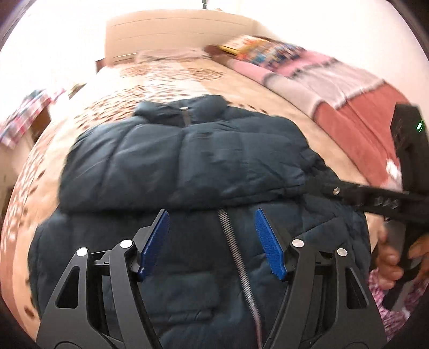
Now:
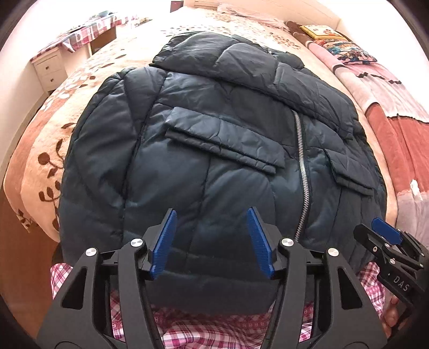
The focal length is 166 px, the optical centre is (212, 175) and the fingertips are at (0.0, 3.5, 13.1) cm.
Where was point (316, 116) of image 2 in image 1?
[246, 200]
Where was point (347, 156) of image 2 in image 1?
[304, 231]
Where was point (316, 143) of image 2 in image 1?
[256, 249]
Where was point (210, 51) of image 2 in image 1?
[94, 172]
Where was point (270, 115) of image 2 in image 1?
[190, 236]
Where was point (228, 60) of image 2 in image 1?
[115, 178]
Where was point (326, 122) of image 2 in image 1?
[263, 197]
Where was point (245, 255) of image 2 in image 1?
out of view
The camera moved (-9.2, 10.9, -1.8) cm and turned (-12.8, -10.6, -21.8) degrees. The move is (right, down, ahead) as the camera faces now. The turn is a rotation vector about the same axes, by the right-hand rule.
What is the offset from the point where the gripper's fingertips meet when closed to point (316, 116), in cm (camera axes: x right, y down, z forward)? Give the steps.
Same point in image 1: (246, 200)
Lens distortion: too large to triangulate
Depth by eye ≈ 22.7 cm
Right of the camera ≈ 17.6 cm
Down from the camera ≈ -10.0 cm
Offset = (right, down, depth) − fingertips = (17.6, -10.0, 22.7) − (0.0, 3.5, 13.1) = (17.6, -13.5, 9.6) cm
Would the fingertips close on that exact spot? no
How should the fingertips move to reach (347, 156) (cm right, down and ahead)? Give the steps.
Same point in image 1: (304, 231)
Lens distortion: too large to triangulate
Depth by eye ≈ 19.5 cm
Right of the camera ≈ 21.2 cm
Down from the camera ≈ -3.0 cm
Offset = (right, down, depth) − fingertips = (21.2, -3.0, 19.5) − (0.0, 3.5, 13.1) = (21.2, -6.5, 6.4) cm
Would the fingertips close on that exact spot? no
